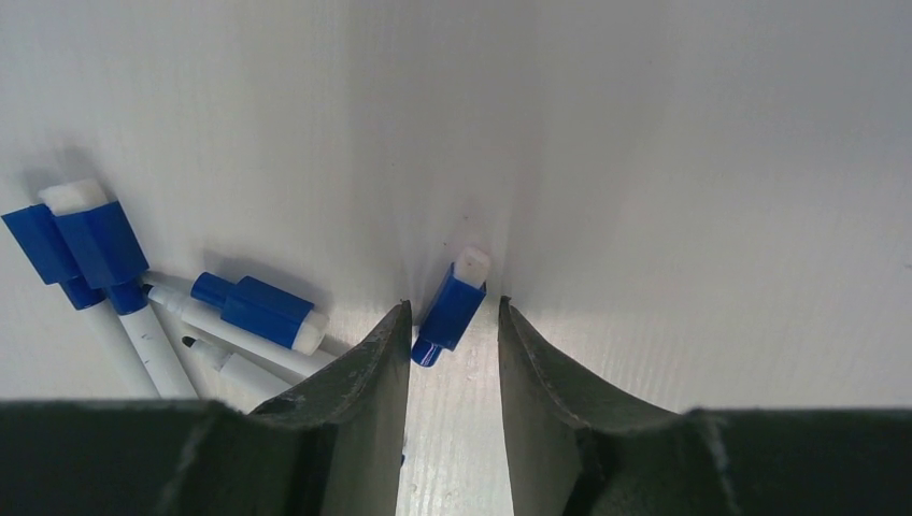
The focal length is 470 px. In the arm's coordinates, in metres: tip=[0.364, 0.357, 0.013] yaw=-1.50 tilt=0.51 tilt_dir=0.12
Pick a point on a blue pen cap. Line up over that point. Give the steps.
Blue pen cap: pixel (29, 223)
Going straight down, the gripper lands at: (454, 310)
Gap right in the image ≈ -0.122 m
Gap up in the image ≈ 0.031 m
Image right, in the arm's axes = (cos(yaw), sin(yaw)) = (cos(-1.50), sin(-1.50)) = (0.071, -0.997)
Image up, in the arm's axes = (-sin(yaw), cos(yaw)) = (0.997, 0.071)
Move = gap right × image right + gap up × image up = -0.122 × (0.071, -0.997) + 0.031 × (0.997, 0.071) = (0.022, 0.124) m
Target = tip + move = (0.364, 0.357) + (0.022, 0.124) = (0.386, 0.481) m
Length of the move = √(0.022² + 0.124²) = 0.126 m
Lined up to begin with (within 0.02 m)? 0.126 ≥ 0.02, so no
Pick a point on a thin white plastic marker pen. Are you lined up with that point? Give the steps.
Thin white plastic marker pen: pixel (89, 217)
Going straight down, the gripper lands at: (454, 310)
Gap right in the image ≈ -0.106 m
Gap up in the image ≈ 0.032 m
Image right, in the arm's axes = (cos(yaw), sin(yaw)) = (cos(-1.50), sin(-1.50)) = (0.071, -0.997)
Image up, in the arm's axes = (-sin(yaw), cos(yaw)) = (0.997, 0.071)
Move = gap right × image right + gap up × image up = -0.106 × (0.071, -0.997) + 0.032 × (0.997, 0.071) = (0.024, 0.108) m
Target = tip + move = (0.364, 0.357) + (0.024, 0.108) = (0.388, 0.465) m
Length of the move = √(0.024² + 0.108²) = 0.111 m
Lined up (within 0.02 m)? 0.111 ≥ 0.02, so no
